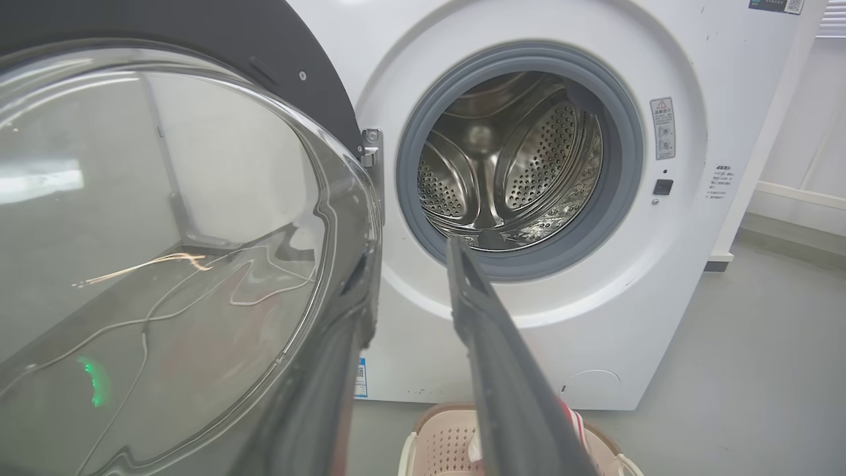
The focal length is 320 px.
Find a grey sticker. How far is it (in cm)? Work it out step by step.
Pixel: (662, 104)
Opposite edges: (661, 98), (667, 158)
Size in the image = sqrt((667 - 661)**2 + (158 - 98)**2) = 60 px
Actual size ~ 8.0 cm
Depth = focal length * actual size / size in the image = 320 * 8.0 / 60 = 42.7 cm
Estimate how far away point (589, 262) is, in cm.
50.7
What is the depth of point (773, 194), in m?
1.346
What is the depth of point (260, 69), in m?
0.251
